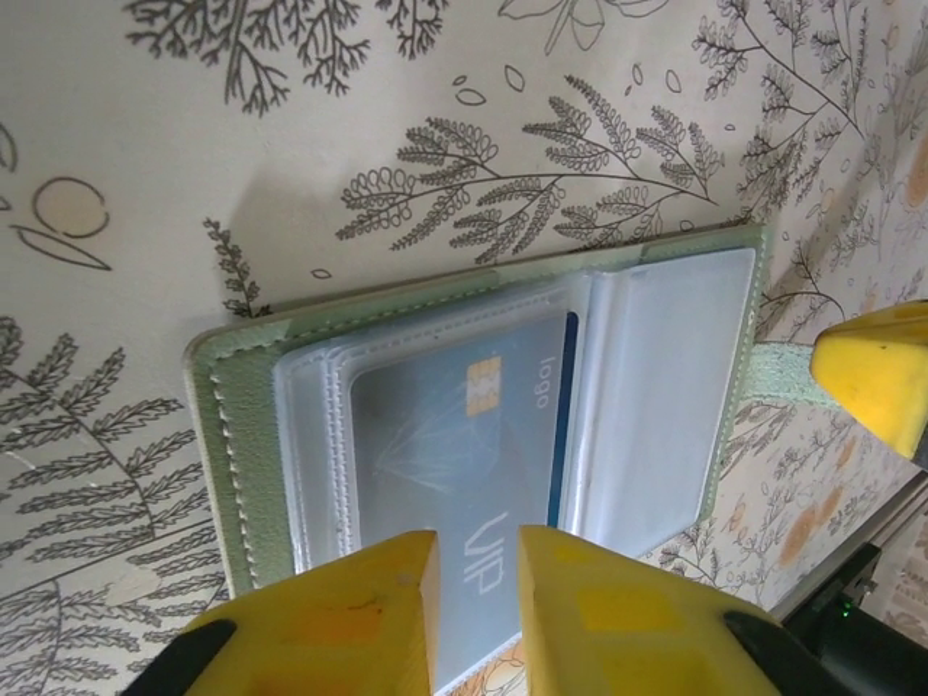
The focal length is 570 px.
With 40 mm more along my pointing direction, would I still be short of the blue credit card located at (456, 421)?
no
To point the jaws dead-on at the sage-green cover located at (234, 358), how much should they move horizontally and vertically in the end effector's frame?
left by 4 cm and up by 3 cm
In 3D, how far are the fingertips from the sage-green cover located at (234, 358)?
5 cm
